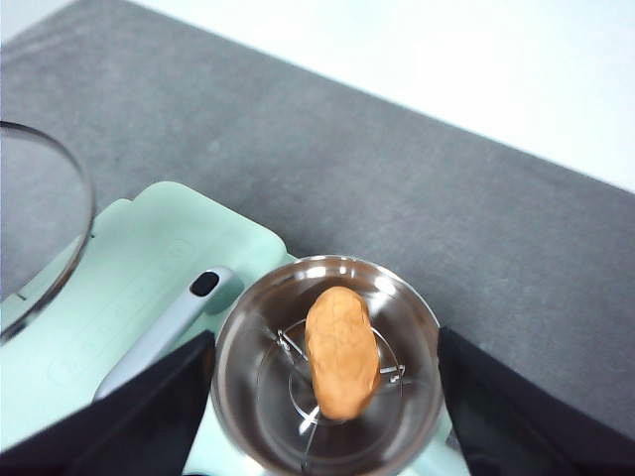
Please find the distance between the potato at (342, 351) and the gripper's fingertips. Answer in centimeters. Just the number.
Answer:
17.9
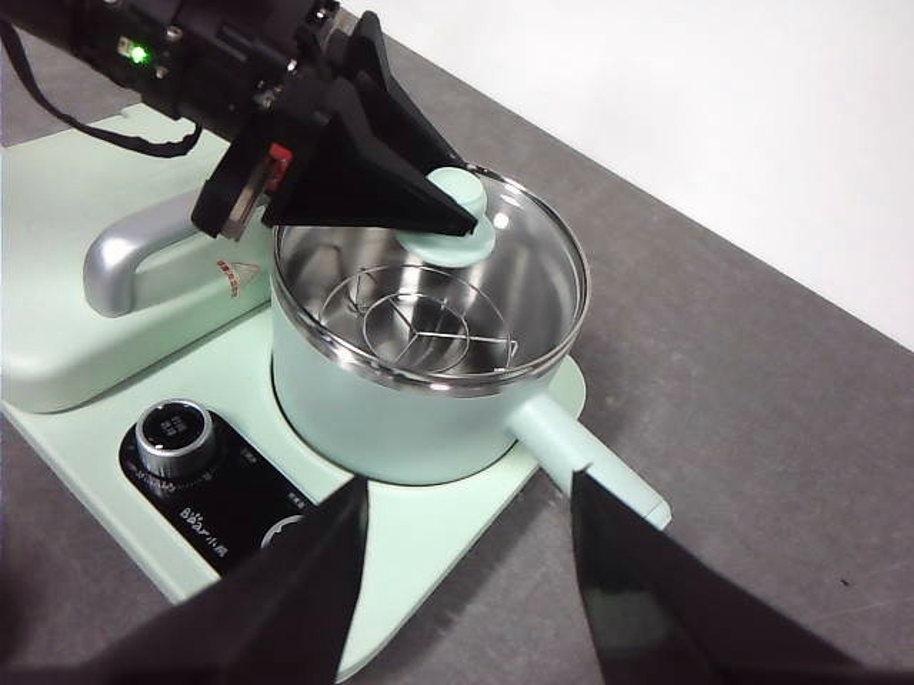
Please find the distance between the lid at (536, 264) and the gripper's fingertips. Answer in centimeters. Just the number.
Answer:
23.3
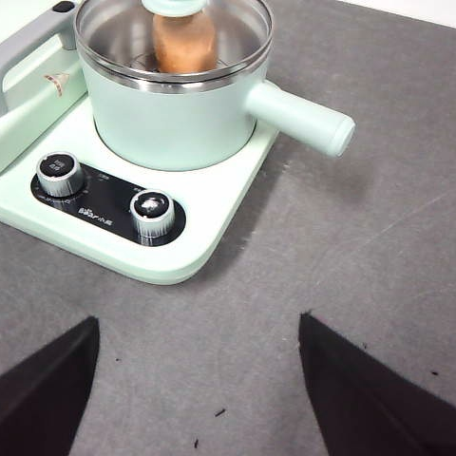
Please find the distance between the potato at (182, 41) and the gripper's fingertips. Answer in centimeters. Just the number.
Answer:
27.4
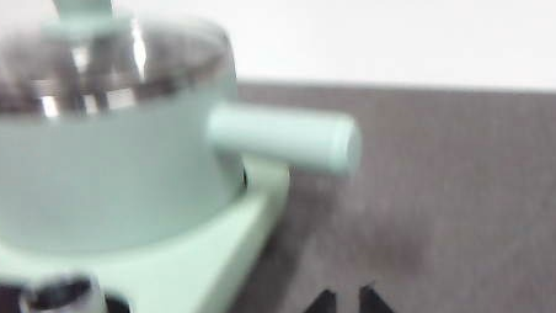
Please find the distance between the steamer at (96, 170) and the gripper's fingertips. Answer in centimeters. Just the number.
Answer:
20.1
